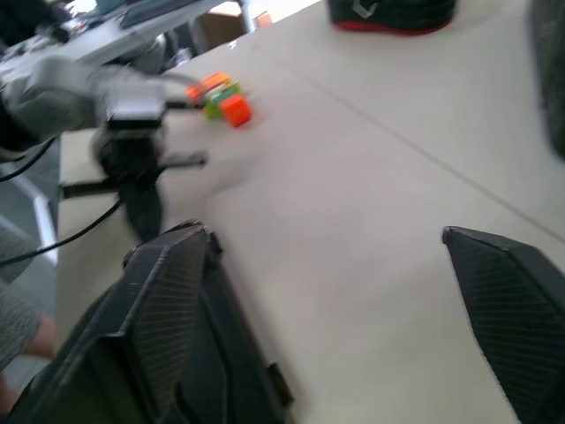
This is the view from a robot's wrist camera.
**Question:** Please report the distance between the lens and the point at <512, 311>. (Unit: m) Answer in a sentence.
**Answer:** From where the picture was taken, the point at <512, 311> is about 0.071m away.

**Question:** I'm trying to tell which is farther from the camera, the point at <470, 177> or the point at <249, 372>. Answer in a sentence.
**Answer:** For the point at <470, 177> versus the point at <249, 372>, the deeper object is the point at <470, 177>.

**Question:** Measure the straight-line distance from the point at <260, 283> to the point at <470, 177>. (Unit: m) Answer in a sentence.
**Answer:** As the crow flies, the point at <260, 283> to the point at <470, 177> is 0.213m.

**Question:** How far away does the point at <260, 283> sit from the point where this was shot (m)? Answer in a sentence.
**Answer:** In this image, the depth of the point at <260, 283> is roughly 0.290m.

